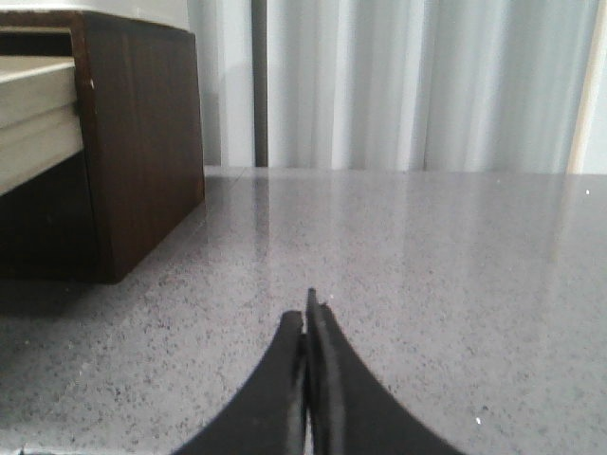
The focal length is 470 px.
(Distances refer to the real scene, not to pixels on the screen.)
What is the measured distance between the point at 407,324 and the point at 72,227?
0.266m

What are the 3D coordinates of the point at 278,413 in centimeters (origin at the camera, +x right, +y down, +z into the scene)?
(-0.3, 3.0, 7.0)

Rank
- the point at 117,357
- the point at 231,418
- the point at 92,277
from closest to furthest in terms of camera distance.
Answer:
the point at 231,418 < the point at 117,357 < the point at 92,277

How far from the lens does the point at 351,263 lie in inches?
16.98

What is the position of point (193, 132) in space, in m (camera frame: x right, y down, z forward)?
(-0.127, -0.101, 0.559)

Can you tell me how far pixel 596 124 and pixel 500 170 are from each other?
15.5cm

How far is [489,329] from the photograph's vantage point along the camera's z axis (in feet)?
1.083

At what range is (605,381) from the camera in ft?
0.912

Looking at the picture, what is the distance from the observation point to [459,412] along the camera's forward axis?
0.252 metres

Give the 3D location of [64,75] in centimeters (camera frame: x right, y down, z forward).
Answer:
(-16.1, -9.6, 32.1)

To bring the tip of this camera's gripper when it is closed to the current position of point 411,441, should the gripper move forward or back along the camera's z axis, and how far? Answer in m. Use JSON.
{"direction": "back", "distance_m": 0.054}

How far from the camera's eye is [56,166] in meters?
0.351

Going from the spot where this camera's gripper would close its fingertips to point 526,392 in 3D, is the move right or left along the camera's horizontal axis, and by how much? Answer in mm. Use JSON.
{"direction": "right", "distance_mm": 126}

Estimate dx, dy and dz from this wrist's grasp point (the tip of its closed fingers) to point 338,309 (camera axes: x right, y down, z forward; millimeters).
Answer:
(25, 38, 237)

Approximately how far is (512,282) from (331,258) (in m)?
0.158

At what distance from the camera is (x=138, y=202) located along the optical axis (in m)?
0.417

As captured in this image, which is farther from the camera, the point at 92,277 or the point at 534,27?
the point at 534,27

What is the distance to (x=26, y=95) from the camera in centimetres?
28.3

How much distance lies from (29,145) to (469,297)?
0.329 meters

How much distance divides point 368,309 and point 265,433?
0.973 feet

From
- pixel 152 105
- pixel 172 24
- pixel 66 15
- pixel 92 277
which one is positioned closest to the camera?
pixel 66 15

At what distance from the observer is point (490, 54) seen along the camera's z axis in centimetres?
73.3

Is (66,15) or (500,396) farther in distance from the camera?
(66,15)

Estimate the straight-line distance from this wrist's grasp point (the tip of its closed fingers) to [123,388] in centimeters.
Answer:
19.4

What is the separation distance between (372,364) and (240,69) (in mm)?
584

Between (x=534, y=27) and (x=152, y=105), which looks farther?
(x=534, y=27)

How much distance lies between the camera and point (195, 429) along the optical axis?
0.239 m
